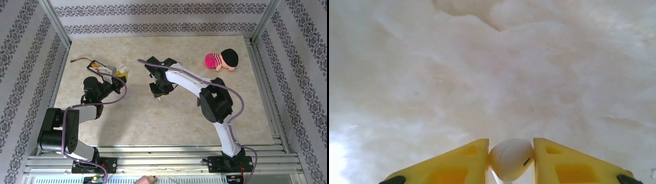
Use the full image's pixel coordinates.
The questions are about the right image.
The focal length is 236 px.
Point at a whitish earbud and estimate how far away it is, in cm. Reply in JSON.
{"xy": [510, 160], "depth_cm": 8.1}
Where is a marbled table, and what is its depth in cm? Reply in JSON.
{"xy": [557, 36], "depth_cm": 12.4}
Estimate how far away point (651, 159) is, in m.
0.14
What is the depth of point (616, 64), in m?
0.12
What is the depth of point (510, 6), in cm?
12.1
